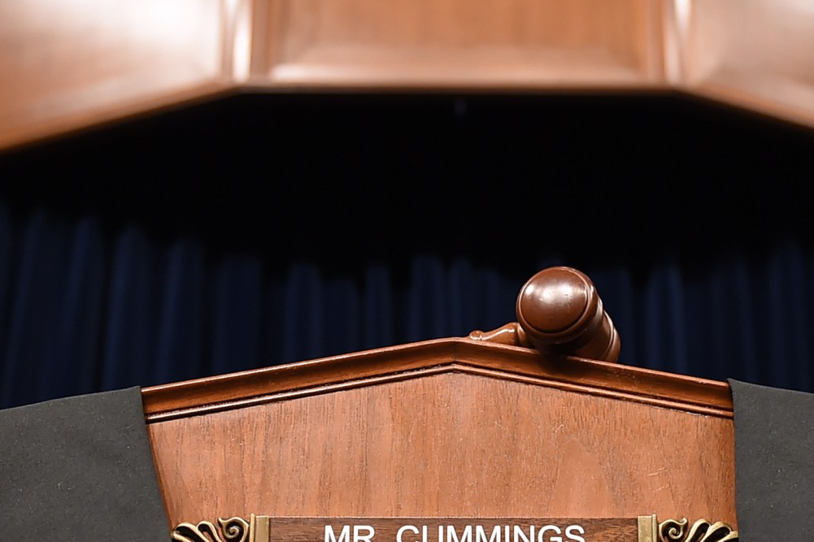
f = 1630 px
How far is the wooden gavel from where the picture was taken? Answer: About 4.2 ft.
